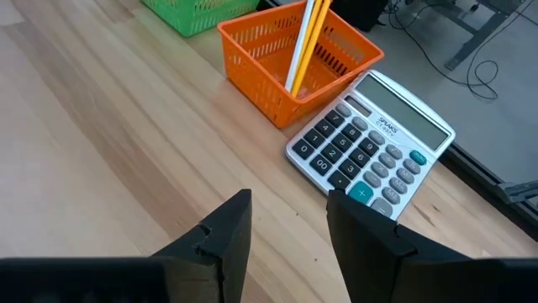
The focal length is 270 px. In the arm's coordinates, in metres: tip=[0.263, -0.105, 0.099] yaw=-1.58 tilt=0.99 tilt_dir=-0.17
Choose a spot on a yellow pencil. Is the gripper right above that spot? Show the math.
Yellow pencil: pixel (305, 61)
Going straight down, the gripper lands at: (246, 264)
Error right in the image ≈ 0.049 m
Error up in the image ≈ 0.200 m
Image right, in the arm's axes = (cos(yaw), sin(yaw)) = (cos(-1.58), sin(-1.58)) = (-0.009, -1.000)
Image up, in the arm's axes = (-sin(yaw), cos(yaw)) = (1.000, -0.009)
Move = error right × image right + error up × image up = 0.049 × (-0.009, -1.000) + 0.200 × (1.000, -0.009) = (0.200, -0.051) m
Target = tip + move = (0.263, -0.105) + (0.200, -0.051) = (0.463, -0.156) m
Length of the move = √(0.200² + (-0.051)²) = 0.206 m
Lined up (within 0.02 m)? 0.206 ≥ 0.02, so no
